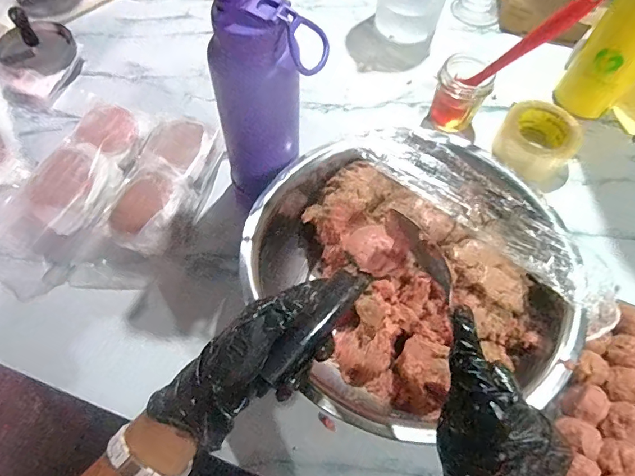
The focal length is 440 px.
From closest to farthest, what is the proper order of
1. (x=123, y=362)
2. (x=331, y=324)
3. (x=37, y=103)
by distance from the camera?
1. (x=331, y=324)
2. (x=123, y=362)
3. (x=37, y=103)

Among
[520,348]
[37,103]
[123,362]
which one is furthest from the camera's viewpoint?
[37,103]

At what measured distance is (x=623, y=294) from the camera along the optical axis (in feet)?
1.86

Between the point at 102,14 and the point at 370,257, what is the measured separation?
761 mm

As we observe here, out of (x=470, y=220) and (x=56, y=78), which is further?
(x=56, y=78)

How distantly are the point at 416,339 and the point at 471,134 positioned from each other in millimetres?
374

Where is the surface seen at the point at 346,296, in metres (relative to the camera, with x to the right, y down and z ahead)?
(0.022, 0.046, 0.342)

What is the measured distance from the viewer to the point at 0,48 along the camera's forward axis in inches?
26.34

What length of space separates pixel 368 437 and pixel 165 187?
37.9 centimetres

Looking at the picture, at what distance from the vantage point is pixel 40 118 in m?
0.66

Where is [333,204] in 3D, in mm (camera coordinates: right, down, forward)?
(19, -40, 521)

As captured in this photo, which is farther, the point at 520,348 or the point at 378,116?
the point at 378,116

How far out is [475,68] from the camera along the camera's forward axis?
0.66 metres

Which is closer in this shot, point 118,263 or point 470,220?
point 470,220

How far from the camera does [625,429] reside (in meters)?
0.46

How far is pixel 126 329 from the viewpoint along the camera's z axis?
52.0 centimetres

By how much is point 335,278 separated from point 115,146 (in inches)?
16.01

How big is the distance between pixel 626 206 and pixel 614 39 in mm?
229

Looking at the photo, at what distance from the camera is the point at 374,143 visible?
546 millimetres

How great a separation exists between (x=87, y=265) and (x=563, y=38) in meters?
0.89

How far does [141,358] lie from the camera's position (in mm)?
523

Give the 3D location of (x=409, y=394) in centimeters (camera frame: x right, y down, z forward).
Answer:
(9.7, 16.5, 46.5)

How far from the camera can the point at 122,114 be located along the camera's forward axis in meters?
0.61
